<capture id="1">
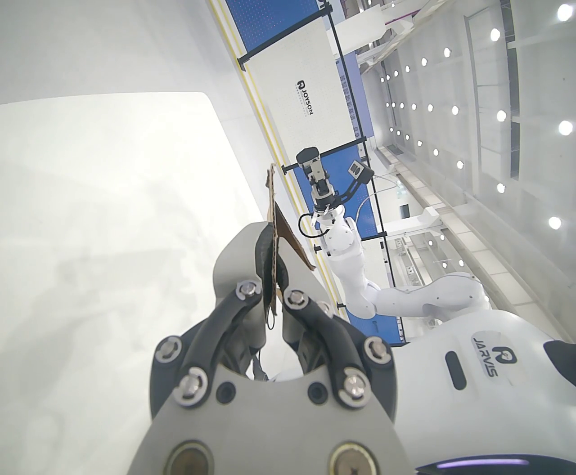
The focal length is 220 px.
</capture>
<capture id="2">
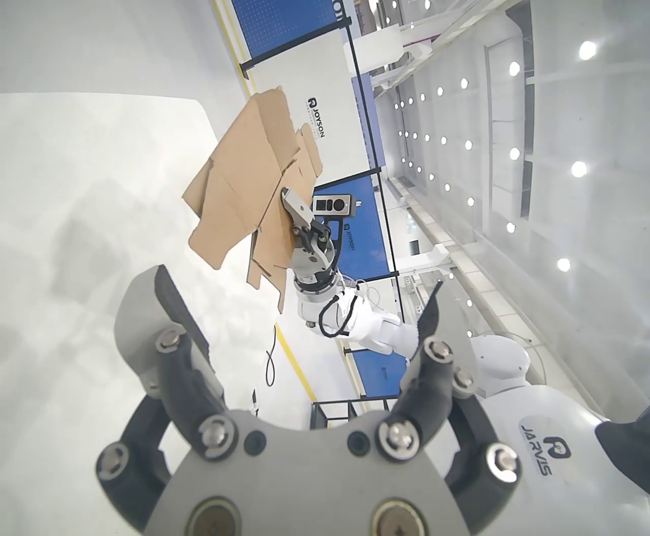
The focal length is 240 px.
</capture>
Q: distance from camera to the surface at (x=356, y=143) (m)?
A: The surface at (x=356, y=143) has a depth from the camera of 2.69 m.
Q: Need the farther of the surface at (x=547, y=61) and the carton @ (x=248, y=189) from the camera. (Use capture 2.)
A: Measured from the camera, the farther of the surface at (x=547, y=61) and the carton @ (x=248, y=189) is the surface at (x=547, y=61).
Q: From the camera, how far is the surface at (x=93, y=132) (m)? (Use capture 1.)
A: The surface at (x=93, y=132) is at a depth of 0.31 m.
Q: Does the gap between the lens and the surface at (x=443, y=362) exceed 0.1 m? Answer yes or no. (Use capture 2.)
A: No.
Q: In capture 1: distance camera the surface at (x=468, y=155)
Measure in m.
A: The distance from the camera to the surface at (x=468, y=155) is 4.18 m.
